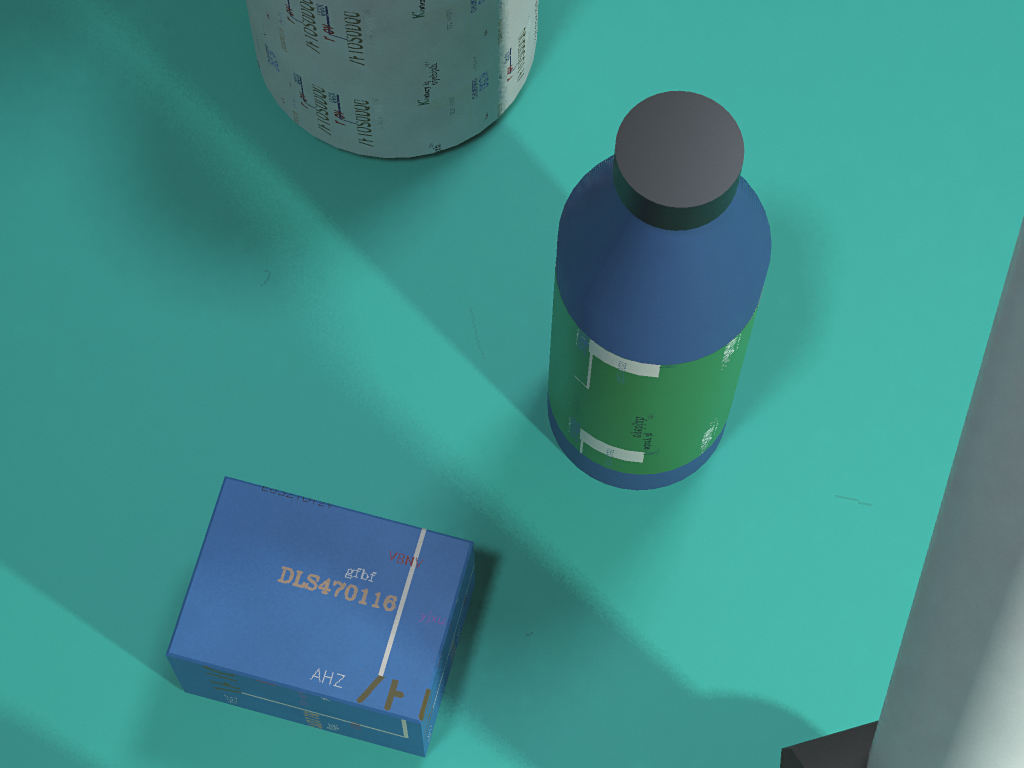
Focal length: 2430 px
A grasp on the box requires a jaw opening of about 8 centimeters.
The estimated distance from the box at (323,616) to the bottle at (655,295) is 14 centimeters.
